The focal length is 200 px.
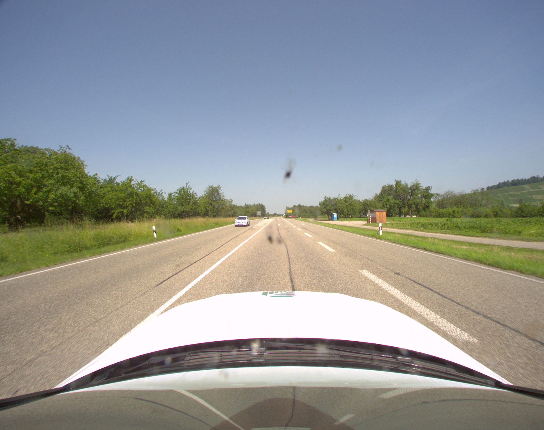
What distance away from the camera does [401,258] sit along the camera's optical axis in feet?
22.6

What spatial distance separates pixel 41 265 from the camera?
6.38m

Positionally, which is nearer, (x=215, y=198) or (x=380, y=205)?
(x=215, y=198)

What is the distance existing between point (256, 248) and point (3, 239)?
9.60m

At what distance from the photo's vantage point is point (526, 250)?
847cm

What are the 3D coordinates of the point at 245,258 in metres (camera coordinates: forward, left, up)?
(7.26, 1.09, -1.57)

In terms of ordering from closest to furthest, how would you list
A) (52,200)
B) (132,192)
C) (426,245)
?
(426,245) < (52,200) < (132,192)

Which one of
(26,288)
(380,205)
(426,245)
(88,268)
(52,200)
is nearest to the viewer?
(26,288)

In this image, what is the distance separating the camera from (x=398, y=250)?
842 centimetres

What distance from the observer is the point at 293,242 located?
11382 millimetres

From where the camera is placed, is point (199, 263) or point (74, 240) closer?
point (199, 263)

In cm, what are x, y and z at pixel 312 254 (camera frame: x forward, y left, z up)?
(764, -138, -153)

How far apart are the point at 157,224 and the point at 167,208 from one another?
82.8ft

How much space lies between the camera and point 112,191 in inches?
1138

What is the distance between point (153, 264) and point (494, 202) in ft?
371

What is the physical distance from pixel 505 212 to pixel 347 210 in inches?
1657

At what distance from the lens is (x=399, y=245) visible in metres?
9.81

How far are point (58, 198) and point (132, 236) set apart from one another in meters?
5.38

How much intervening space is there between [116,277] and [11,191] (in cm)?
1565

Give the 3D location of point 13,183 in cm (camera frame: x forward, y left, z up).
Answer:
(1301, 1676, 192)

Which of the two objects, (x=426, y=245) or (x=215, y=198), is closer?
(x=426, y=245)

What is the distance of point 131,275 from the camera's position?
17.5ft

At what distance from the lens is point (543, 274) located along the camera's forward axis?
189 inches
